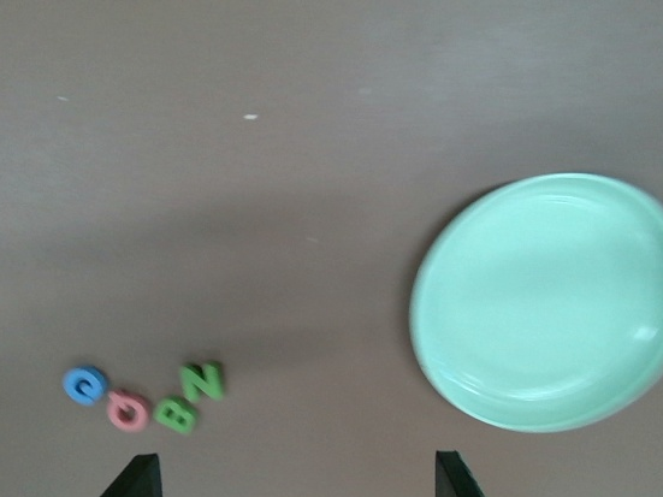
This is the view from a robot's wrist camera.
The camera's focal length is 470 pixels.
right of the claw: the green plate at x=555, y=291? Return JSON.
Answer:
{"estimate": true}
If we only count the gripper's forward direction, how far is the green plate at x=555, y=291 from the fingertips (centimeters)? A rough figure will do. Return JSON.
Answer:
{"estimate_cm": 19}
